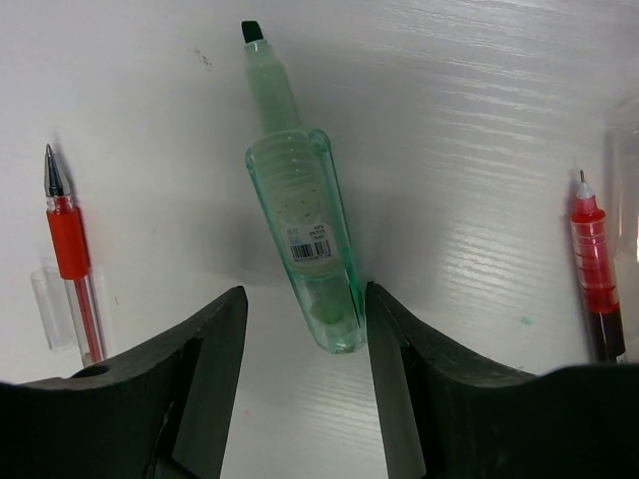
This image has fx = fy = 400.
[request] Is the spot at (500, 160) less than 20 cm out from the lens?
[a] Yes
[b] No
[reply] [a]
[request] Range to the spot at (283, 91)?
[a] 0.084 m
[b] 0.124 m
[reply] [b]
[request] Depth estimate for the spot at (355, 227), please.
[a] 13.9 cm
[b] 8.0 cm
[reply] [a]
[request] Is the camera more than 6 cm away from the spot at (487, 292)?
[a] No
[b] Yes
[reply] [b]
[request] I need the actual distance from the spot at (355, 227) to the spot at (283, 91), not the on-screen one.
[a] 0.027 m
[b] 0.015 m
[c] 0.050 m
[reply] [c]
